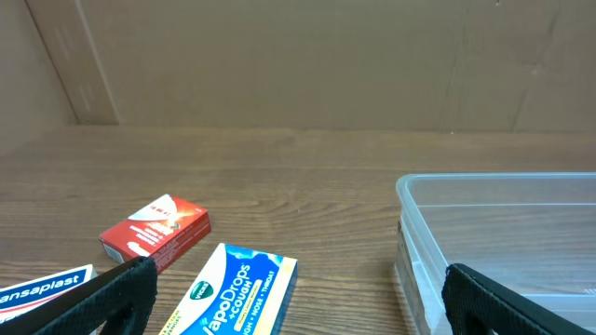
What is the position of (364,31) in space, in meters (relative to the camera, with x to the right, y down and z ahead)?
(0.113, -0.237, 0.519)

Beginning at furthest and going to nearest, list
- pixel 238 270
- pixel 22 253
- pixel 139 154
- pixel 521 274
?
pixel 139 154 → pixel 22 253 → pixel 521 274 → pixel 238 270

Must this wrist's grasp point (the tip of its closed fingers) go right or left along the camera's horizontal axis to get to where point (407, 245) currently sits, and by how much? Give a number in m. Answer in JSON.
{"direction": "right", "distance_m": 0.086}

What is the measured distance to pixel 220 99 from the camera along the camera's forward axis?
0.599 meters

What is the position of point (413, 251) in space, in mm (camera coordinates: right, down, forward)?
(87, 63, 228)

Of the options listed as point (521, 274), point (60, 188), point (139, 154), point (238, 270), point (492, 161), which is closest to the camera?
point (238, 270)

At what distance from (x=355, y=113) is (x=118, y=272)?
558 mm

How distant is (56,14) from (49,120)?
20.6cm

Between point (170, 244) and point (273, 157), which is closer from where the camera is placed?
point (170, 244)

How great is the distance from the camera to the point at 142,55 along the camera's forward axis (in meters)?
0.565

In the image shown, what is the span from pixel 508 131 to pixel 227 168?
21.58 inches

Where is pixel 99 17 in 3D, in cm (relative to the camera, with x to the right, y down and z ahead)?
(-35.8, -27.1, 53.5)

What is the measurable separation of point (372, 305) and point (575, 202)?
0.218 meters

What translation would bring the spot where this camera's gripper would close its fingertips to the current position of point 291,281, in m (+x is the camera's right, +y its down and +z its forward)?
(-0.006, 0.067, 0.175)

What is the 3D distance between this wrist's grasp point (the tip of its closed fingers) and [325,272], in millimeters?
221

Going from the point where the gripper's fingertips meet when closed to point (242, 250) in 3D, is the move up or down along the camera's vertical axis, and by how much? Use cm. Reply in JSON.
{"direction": "down", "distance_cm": 4.6}

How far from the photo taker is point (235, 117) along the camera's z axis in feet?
2.029

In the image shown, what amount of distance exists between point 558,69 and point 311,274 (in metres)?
0.580

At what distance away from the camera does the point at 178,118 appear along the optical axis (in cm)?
62.7

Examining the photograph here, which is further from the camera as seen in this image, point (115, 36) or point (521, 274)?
point (115, 36)

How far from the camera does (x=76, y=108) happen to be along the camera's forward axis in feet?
2.068

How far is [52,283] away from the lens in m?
0.252

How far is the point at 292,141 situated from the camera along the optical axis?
0.565 m

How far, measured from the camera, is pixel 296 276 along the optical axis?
29.0 cm

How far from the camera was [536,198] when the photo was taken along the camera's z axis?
28.6cm

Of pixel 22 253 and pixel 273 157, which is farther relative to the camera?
pixel 273 157
